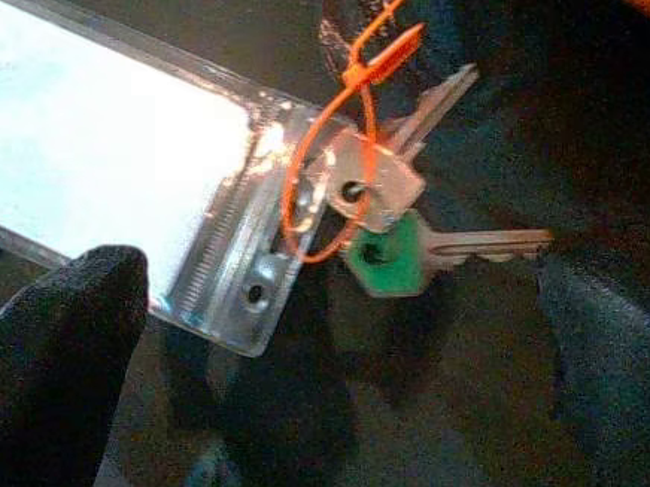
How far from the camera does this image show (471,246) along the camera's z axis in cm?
14.9

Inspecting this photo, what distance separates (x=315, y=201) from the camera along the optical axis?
0.452 feet

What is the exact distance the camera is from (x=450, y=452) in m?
0.146

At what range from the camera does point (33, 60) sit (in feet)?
0.445

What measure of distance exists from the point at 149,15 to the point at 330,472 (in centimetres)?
12.3

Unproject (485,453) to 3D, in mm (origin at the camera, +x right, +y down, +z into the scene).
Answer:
(38, 49, 146)

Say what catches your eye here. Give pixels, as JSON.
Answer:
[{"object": "clear card holder", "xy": [75, 163]}, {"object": "orange zip tie", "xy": [343, 140]}]

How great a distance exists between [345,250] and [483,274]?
0.036m

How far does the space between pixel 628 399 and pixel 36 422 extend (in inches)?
2.81

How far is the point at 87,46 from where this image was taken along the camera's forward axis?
0.139 m

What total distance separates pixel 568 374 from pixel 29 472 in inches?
2.95

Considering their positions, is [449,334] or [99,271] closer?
[99,271]

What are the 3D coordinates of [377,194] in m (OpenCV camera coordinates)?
(0.012, -0.011, 0.134)

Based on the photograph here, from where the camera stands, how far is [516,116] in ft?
0.506

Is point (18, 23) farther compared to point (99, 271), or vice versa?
point (18, 23)

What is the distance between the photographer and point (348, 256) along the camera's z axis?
14.1cm

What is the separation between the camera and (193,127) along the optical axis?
13.7 centimetres
